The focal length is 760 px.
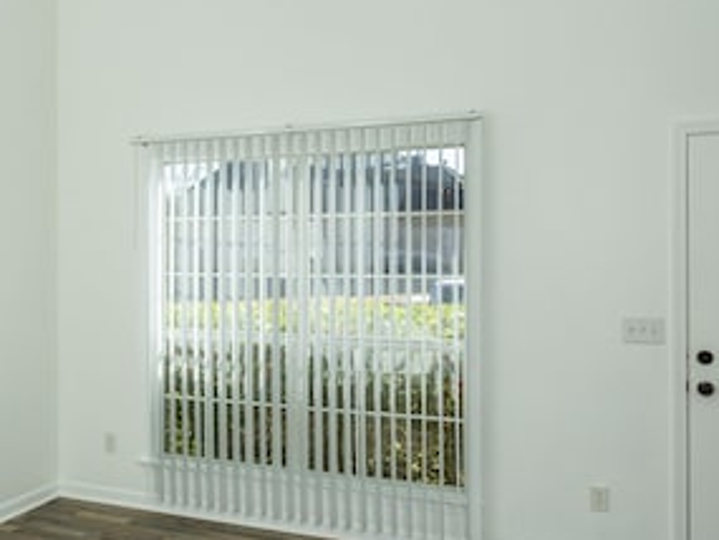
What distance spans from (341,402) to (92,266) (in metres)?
1.69

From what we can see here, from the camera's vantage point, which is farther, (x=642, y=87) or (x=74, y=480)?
(x=74, y=480)

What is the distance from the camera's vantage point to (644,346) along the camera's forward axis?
143 inches

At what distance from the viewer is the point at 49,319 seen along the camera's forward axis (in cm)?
431

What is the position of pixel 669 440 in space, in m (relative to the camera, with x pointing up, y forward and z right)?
(-0.74, 3.62, 1.33)

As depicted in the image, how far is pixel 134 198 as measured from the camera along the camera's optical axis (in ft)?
13.8

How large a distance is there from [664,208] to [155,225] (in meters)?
2.58

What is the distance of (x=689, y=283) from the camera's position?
359 cm

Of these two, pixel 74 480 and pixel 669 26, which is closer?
pixel 669 26

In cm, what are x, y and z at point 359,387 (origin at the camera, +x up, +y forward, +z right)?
(-59, 391, -2)

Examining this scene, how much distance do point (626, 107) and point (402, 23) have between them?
1.12 m

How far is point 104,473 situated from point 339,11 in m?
2.93

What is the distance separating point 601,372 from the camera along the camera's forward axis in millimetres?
3679

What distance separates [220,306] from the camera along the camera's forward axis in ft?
13.5

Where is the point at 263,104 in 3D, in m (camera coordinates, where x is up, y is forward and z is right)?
(0.89, 4.01, -0.53)

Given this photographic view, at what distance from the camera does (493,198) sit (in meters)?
3.76

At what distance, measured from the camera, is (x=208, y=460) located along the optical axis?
4153 mm

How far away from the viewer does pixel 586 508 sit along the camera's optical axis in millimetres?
3707

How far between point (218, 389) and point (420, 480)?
1160 millimetres

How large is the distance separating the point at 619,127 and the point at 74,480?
3.54 metres
